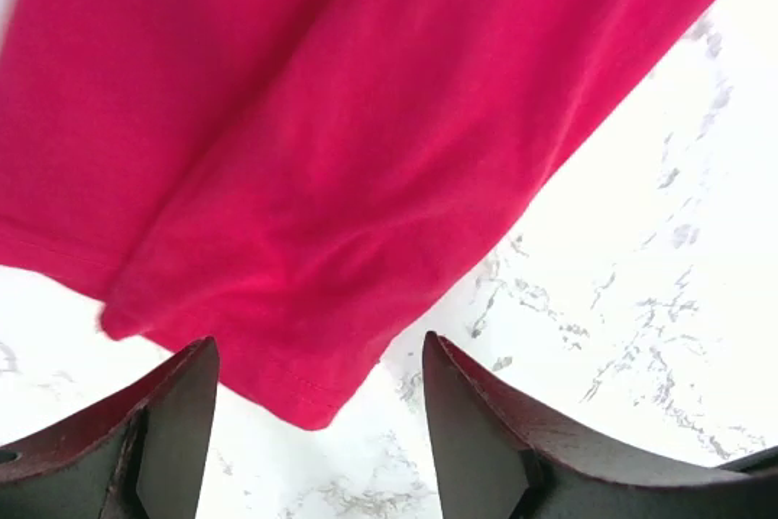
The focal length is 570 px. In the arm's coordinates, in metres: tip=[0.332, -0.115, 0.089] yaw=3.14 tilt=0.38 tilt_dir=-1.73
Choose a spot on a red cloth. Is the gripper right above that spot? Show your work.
Red cloth: at (255, 138)
Where the gripper would land: (307, 240)
Error right in the picture ~ -0.017 m
Error up in the picture ~ 0.038 m
Picture right, in the arm's axes = (cos(yaw), sin(yaw)) = (cos(3.14), sin(3.14)) = (-1.000, 0.002)
Picture up, in the arm's axes = (-sin(yaw), cos(yaw)) = (-0.002, -1.000)
Move = error right * picture right + error up * picture up = -0.017 * (-1.000, 0.002) + 0.038 * (-0.002, -1.000) = (0.017, -0.038) m
Target = tip + move = (0.332, -0.115) + (0.017, -0.038) = (0.349, -0.153) m
Length of the move = sqrt(0.017**2 + (-0.038)**2) = 0.042 m
Lined up (within 0.02 m)? 0.042 >= 0.02, so no
